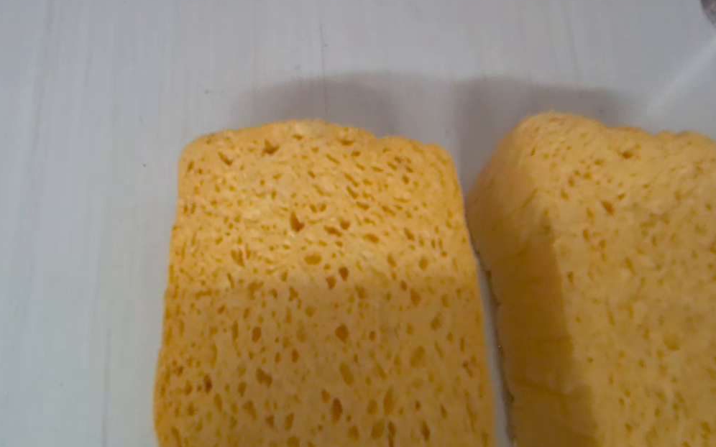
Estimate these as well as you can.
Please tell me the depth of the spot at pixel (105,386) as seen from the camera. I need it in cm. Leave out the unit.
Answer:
11.7
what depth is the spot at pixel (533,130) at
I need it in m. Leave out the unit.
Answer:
0.123
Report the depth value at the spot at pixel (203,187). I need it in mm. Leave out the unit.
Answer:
105
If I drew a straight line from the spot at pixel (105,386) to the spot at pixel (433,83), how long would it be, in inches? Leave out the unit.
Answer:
5.0
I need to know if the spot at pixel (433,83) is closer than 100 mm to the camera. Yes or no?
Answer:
No
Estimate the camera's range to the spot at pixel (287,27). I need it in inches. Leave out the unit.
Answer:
6.4
